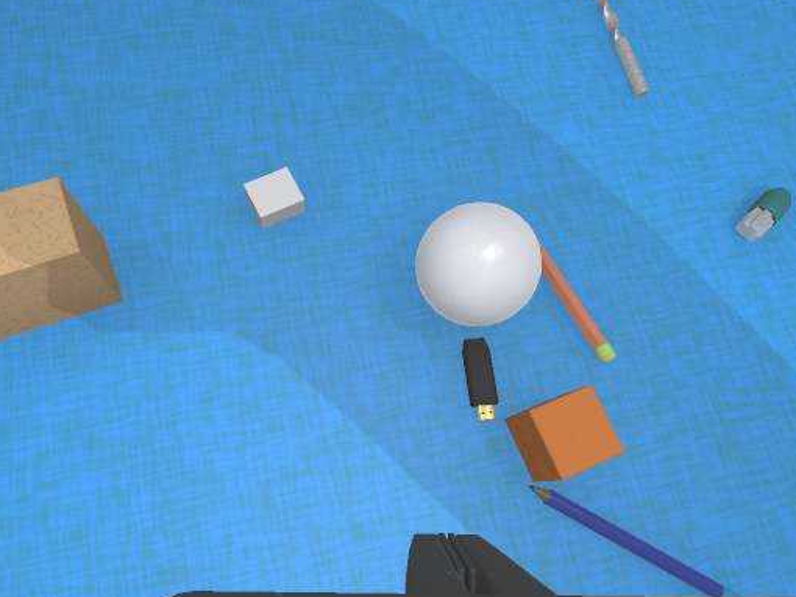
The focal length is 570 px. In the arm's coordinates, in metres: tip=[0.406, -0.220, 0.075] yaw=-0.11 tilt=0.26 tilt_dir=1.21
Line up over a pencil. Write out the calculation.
Pencil: at (576, 308)
Where the gripper would land: (371, 527)
Offset right in the picture ≈ 0.103 m
Offset up in the picture ≈ 0.104 m
Picture right, in the arm's axes = (cos(yaw), sin(yaw)) = (cos(-0.11), sin(-0.11)) = (0.994, -0.110)
Picture up, in the arm's axes = (-sin(yaw), cos(yaw)) = (0.110, 0.994)
Move = offset right * picture right + offset up * picture up = 0.103 * (0.994, -0.110) + 0.104 * (0.110, 0.994) = (0.114, 0.092) m
New position = tip + move = (0.406, -0.220) + (0.114, 0.092) = (0.520, -0.128) m
Length of the move = sqrt(0.114^2 + 0.092^2) = 0.146 m
Lined up before moving (within 0.02 m)? 0.146 >= 0.02, so no
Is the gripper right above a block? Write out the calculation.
Block: at (564, 435)
Where the gripper would land: (371, 527)
Offset right in the picture ≈ 0.079 m
Offset up in the picture ≈ 0.039 m
Picture right, in the arm's axes = (cos(yaw), sin(yaw)) = (cos(-0.11), sin(-0.11)) = (0.994, -0.110)
Picture up, in the arm's axes = (-sin(yaw), cos(yaw)) = (0.110, 0.994)
Move = offset right * picture right + offset up * picture up = 0.079 * (0.994, -0.110) + 0.039 * (0.110, 0.994) = (0.083, 0.030) m
New position = tip + move = (0.406, -0.220) + (0.083, 0.030) = (0.489, -0.190) m
Length of the move = sqrt(0.083^2 + 0.030^2) = 0.088 m
Lined up (within 0.02 m)? 0.088 >= 0.02, so no
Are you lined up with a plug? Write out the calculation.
Plug: at (479, 377)
Where the gripper would land: (371, 527)
Offset right in the picture ≈ 0.052 m
Offset up in the picture ≈ 0.068 m
Picture right, in the arm's axes = (cos(yaw), sin(yaw)) = (cos(-0.11), sin(-0.11)) = (0.994, -0.110)
Picture up, in the arm's axes = (-sin(yaw), cos(yaw)) = (0.110, 0.994)
Move = offset right * picture right + offset up * picture up = 0.052 * (0.994, -0.110) + 0.068 * (0.110, 0.994) = (0.059, 0.062) m
New position = tip + move = (0.406, -0.220) + (0.059, 0.062) = (0.465, -0.158) m
Length of the move = sqrt(0.059^2 + 0.062^2) = 0.086 m
Lined up (within 0.02 m)? 0.086 >= 0.02, so no
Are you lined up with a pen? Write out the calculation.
Pen: at (632, 544)
Where the gripper would land: (371, 527)
Offset right in the picture ≈ 0.117 m
Offset up in the picture ≈ -0.006 m
Picture right, in the arm's axes = (cos(yaw), sin(yaw)) = (cos(-0.11), sin(-0.11)) = (0.994, -0.110)
Picture up, in the arm's axes = (-sin(yaw), cos(yaw)) = (0.110, 0.994)
Move = offset right * picture right + offset up * picture up = 0.117 * (0.994, -0.110) + (-0.006) * (0.110, 0.994) = (0.116, -0.019) m
New position = tip + move = (0.406, -0.220) + (0.116, -0.019) = (0.522, -0.239) m
Length of the move = sqrt(0.116^2 + (-0.019)^2) = 0.118 m
Lined up (within 0.02 m)? 0.118 >= 0.02, so no
